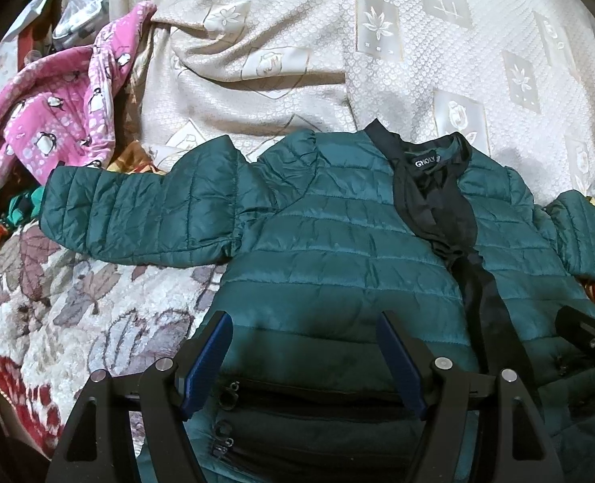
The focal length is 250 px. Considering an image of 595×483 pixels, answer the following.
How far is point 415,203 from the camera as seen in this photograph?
11.38 inches

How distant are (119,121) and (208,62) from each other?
260 mm

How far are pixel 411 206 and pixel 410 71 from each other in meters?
0.234

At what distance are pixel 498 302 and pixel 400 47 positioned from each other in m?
0.393

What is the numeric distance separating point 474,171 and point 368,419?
37.3 cm

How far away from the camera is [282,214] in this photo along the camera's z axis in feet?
0.882

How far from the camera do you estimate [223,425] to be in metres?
0.108

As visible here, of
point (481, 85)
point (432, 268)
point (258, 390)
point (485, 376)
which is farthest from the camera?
point (481, 85)

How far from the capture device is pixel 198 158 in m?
0.278

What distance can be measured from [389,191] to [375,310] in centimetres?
18.5

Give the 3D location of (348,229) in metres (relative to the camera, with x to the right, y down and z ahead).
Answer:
(0.053, -0.012, 0.254)

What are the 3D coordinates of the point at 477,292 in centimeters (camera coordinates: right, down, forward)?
(15.2, 4.2, 16.5)

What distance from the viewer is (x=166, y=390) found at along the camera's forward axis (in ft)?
0.191

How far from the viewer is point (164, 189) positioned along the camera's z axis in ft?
0.925

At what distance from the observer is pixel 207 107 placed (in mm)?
366

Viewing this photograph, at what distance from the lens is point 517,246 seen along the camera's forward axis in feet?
0.753

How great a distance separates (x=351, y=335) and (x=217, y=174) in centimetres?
21.9

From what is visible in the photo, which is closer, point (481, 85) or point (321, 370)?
point (321, 370)

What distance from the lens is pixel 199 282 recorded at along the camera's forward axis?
8.83 inches

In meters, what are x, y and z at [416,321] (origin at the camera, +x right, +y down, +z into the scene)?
(0.086, 0.058, 0.158)

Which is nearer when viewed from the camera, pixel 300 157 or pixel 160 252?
pixel 160 252

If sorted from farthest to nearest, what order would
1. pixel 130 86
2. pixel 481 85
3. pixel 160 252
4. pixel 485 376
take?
pixel 130 86 → pixel 481 85 → pixel 160 252 → pixel 485 376

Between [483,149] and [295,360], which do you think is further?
[483,149]
